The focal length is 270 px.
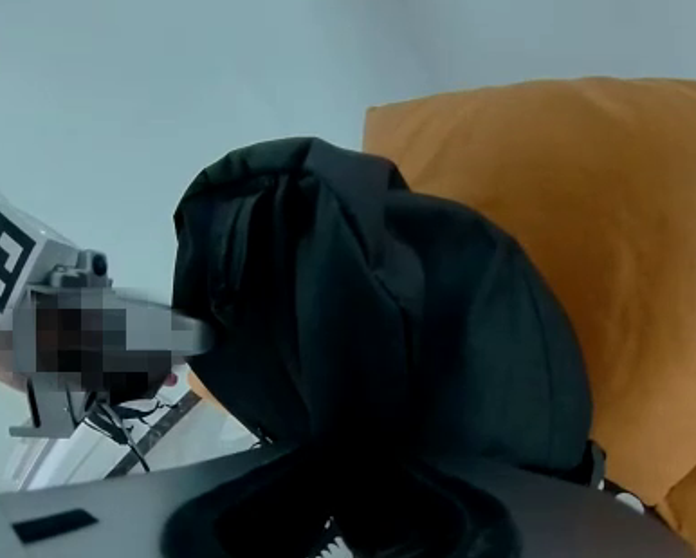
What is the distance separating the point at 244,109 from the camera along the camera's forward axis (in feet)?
2.79

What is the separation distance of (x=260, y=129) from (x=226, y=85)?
193 mm

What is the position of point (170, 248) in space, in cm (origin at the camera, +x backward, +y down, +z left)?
(-91.9, -11.9, 66.4)

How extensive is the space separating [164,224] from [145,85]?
48.4 centimetres

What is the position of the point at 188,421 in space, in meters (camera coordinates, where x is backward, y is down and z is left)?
(-1.109, 0.677, 0.770)

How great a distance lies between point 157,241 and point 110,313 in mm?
926

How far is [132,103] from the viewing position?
675mm

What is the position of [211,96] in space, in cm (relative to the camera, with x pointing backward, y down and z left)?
(-78.4, -62.4, 46.3)

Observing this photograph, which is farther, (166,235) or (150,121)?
(166,235)

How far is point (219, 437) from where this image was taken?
98.1 cm

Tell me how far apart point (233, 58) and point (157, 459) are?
1722 mm

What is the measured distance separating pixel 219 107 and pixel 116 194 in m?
0.46

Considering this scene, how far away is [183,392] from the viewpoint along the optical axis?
113.6 centimetres

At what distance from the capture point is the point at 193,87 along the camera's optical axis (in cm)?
74.6

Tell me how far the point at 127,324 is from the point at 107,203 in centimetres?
95.0

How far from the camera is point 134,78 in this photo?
643 mm

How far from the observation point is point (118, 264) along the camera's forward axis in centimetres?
84.0

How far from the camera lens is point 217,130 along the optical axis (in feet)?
2.76

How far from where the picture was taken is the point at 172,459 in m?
0.99
